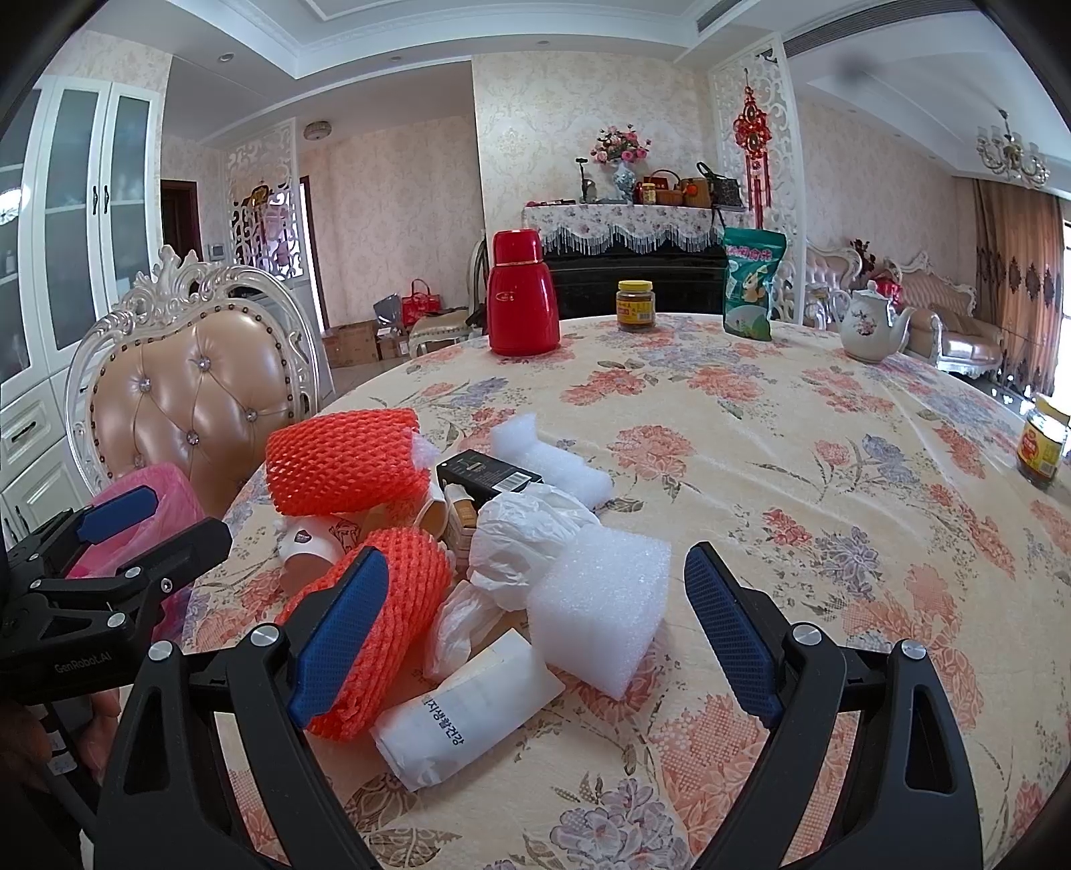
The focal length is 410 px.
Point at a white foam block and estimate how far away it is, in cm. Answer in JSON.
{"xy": [596, 608], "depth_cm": 16.8}
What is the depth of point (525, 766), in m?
0.150
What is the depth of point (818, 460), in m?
0.360
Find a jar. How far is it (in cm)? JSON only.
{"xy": [634, 294], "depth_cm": 83.8}
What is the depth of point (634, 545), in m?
0.199
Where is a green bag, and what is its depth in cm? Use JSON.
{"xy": [756, 251], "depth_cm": 72.6}
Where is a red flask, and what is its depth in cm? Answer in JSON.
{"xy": [522, 300], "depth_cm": 71.0}
